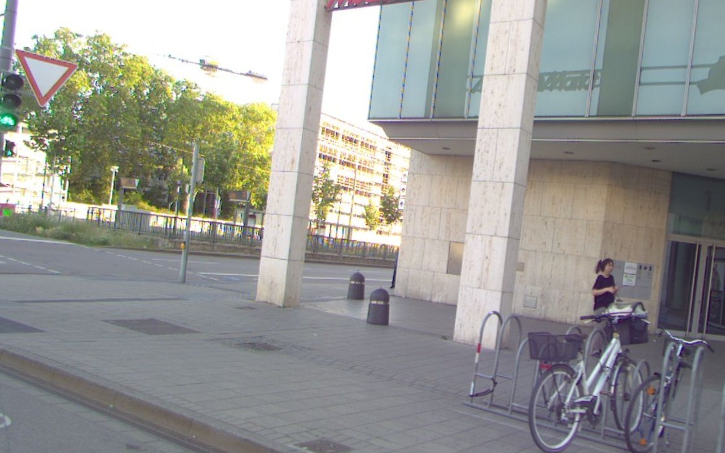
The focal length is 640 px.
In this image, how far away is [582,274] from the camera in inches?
631

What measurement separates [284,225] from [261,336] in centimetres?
414

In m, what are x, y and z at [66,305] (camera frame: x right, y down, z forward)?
(-4.92, 1.30, 11.34)

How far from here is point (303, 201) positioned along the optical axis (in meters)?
14.1

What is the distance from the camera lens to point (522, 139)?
429 inches

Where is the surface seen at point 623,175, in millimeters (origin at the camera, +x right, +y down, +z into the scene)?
(6717, -1279, 15849)

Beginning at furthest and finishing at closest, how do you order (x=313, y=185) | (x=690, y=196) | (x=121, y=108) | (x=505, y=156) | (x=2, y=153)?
1. (x=121, y=108)
2. (x=2, y=153)
3. (x=690, y=196)
4. (x=313, y=185)
5. (x=505, y=156)

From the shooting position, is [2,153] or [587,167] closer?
[587,167]

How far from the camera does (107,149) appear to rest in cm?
8030

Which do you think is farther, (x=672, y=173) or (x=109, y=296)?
(x=672, y=173)

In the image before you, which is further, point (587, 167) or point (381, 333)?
point (587, 167)

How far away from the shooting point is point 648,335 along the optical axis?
5597mm

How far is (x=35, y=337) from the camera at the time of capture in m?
8.24

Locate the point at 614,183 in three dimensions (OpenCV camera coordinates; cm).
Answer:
(646, -109, 1582)

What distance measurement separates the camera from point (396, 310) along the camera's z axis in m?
15.9

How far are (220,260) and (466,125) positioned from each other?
17.2 metres

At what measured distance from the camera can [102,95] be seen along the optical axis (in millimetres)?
80395

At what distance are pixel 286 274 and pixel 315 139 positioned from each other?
2.91 meters

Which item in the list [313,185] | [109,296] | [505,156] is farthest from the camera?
[313,185]

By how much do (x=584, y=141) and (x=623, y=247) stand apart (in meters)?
3.55

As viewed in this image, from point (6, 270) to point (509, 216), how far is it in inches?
466

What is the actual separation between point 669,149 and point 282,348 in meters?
9.32

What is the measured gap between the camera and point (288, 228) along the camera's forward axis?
14.0 m
